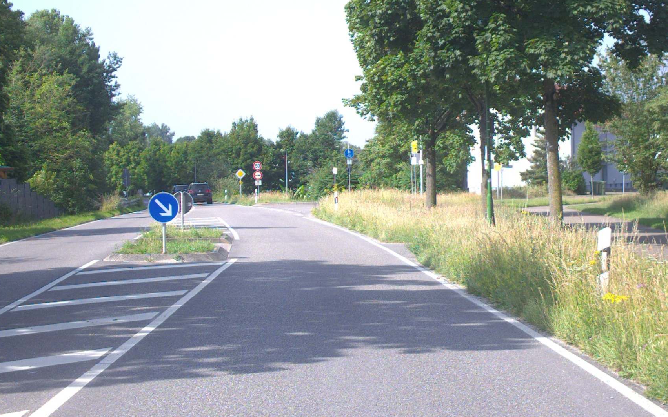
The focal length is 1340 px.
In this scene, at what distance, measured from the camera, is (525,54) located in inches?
978

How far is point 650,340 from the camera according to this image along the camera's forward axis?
35.8 feet

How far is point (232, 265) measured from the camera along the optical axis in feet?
82.7

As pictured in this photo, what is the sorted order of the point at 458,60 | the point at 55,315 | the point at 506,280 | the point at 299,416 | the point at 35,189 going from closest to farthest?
the point at 299,416
the point at 55,315
the point at 506,280
the point at 458,60
the point at 35,189

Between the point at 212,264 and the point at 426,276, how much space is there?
468 cm

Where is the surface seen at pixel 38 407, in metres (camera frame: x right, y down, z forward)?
(-2.07, 1.38, 9.42)

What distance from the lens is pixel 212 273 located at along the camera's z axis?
22.8 m

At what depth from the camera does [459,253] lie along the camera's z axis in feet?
72.5

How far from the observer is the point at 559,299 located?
14.6 metres

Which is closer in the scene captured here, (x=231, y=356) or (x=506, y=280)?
(x=231, y=356)

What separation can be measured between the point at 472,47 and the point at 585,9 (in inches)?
108

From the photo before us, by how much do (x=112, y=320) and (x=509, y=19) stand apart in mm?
16892

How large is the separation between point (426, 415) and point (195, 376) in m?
2.47

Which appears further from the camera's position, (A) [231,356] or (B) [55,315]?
(B) [55,315]

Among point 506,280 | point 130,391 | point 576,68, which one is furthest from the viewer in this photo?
point 576,68

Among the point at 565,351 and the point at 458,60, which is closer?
the point at 565,351

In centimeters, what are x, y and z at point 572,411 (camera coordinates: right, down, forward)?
(164, 139, 927)

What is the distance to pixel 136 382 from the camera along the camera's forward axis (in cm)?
1055

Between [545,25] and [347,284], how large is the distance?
9.26 metres

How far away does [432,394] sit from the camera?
9.95 metres

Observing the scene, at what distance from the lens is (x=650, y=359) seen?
10.5 meters

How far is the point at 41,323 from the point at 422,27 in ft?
52.2

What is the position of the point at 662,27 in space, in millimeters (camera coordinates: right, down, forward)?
(6505, -3574, 26605)
